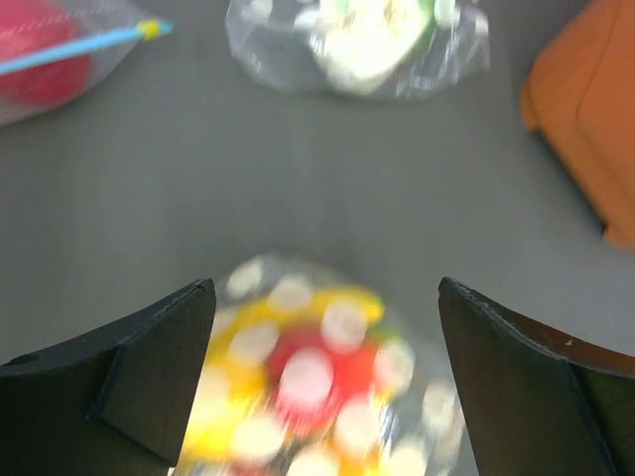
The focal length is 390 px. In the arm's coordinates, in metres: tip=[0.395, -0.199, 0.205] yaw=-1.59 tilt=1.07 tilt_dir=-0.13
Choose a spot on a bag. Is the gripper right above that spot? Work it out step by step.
Bag: pixel (318, 384)
Spot straight below the gripper: (296, 298)
Offset right in the image ~ 0.012 m
Offset up in the image ~ -0.050 m
Image right, in the arm's axes = (cos(yaw), sin(yaw)) = (cos(-1.59), sin(-1.59)) = (-0.019, -1.000)
Image up, in the arm's axes = (-sin(yaw), cos(yaw)) = (1.000, -0.019)
Move = offset right * image right + offset up * image up = 0.012 * (-0.019, -1.000) + (-0.050) * (1.000, -0.019) = (-0.050, -0.011) m
New position = tip + move = (0.395, -0.199) + (-0.050, -0.011) = (0.345, -0.210) m
Length of the move = sqrt((-0.050)**2 + (-0.011)**2) = 0.051 m
Lined up (within 0.02 m)? 0.051 >= 0.02, so no
